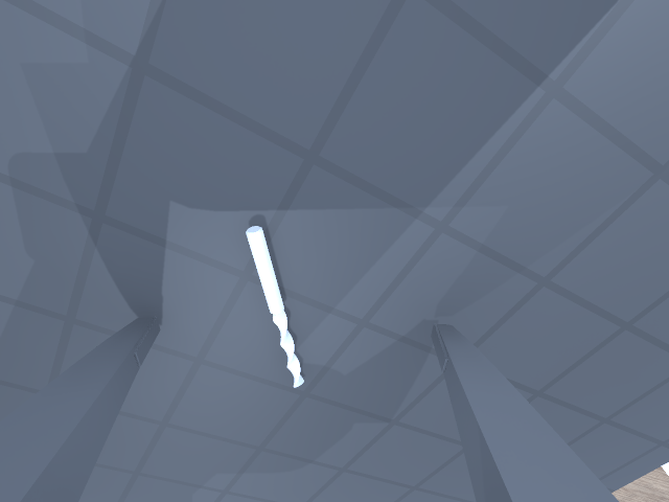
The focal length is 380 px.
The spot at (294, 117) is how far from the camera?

0.104 m

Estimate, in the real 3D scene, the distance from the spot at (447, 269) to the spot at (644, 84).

0.076 m

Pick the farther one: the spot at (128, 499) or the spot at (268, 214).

the spot at (128, 499)

